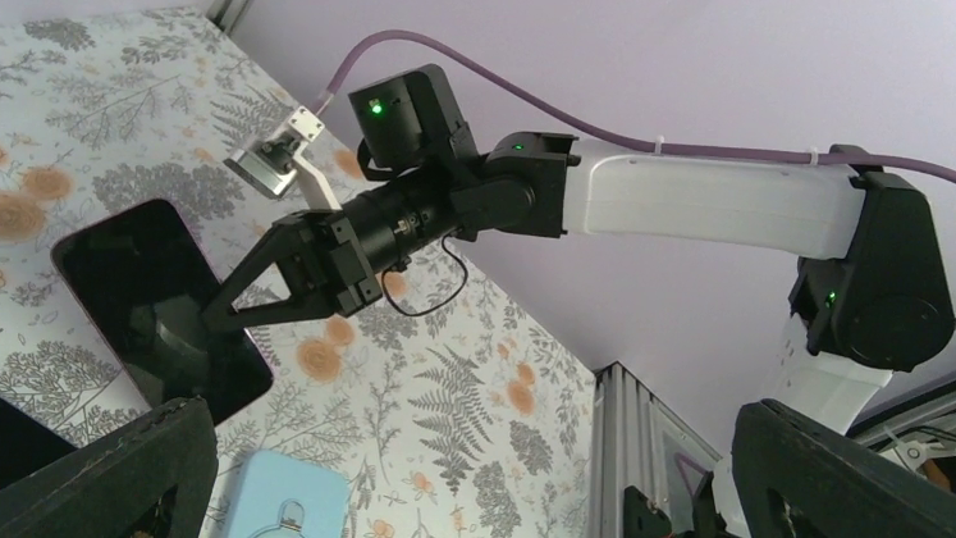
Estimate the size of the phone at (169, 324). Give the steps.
Physical span ≈ 14.5 cm
Endpoints: (104, 220), (227, 417)
Span in pixels = √((227 - 104)² + (417 - 220)²) = 232 px
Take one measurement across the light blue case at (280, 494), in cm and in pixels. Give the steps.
Physical span ≈ 7.7 cm
Endpoints: (234, 494), (347, 494)
Span in pixels = 347 - 234 = 113 px
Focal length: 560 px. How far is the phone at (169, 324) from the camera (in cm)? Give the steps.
Depth = focal length · physical span / span in pixels = 560 · 14.5 / 232 = 35.0 cm
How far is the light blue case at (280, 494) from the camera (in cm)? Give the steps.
Depth = focal length · physical span / span in pixels = 560 · 7.7 / 113 = 38.2 cm
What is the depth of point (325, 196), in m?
0.370
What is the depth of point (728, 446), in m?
0.844
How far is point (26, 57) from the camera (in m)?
0.457
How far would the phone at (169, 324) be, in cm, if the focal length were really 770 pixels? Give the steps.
Depth = focal length · physical span / span in pixels = 770 · 14.5 / 232 = 48.1 cm
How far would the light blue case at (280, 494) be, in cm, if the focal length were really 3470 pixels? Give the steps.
Depth = focal length · physical span / span in pixels = 3470 · 7.7 / 113 = 236.5 cm
